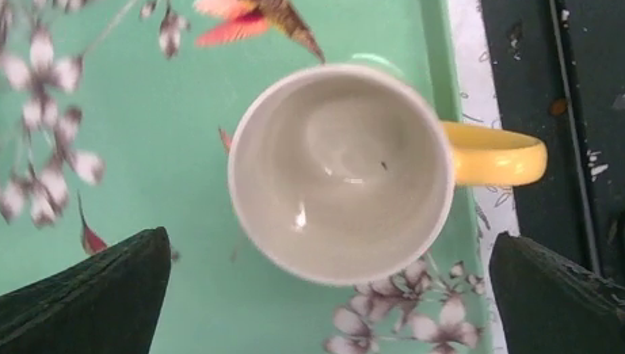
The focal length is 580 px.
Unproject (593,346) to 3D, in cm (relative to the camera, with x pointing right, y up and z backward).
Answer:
(4.5, -2.7, -9.2)

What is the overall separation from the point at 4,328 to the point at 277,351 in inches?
10.69

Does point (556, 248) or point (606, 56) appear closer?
point (606, 56)

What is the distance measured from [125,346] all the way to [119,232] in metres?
0.23

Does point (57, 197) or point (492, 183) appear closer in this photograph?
point (492, 183)

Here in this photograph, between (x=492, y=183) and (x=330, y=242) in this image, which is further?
(x=330, y=242)

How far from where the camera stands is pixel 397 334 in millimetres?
329

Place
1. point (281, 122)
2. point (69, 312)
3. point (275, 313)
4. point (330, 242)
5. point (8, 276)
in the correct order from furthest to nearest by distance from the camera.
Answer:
point (8, 276) → point (275, 313) → point (281, 122) → point (330, 242) → point (69, 312)

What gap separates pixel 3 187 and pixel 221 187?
0.13m

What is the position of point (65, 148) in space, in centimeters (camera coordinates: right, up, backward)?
(-13.9, 1.6, -33.5)

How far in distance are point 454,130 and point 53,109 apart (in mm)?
225

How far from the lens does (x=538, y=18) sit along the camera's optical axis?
0.30m

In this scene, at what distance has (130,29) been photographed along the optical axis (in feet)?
1.03

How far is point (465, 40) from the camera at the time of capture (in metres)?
0.29

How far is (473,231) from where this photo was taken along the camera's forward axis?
30.9cm

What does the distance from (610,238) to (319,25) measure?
0.19 m

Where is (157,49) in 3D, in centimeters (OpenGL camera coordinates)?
(-8.2, 6.8, -31.3)

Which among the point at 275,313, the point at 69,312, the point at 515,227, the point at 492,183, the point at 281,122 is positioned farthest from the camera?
the point at 275,313

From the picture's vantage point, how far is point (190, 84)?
0.31 m

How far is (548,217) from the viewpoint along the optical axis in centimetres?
32.2

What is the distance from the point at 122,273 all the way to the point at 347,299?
0.726 ft

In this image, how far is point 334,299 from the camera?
1.083 feet

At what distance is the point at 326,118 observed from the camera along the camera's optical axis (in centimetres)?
30.0
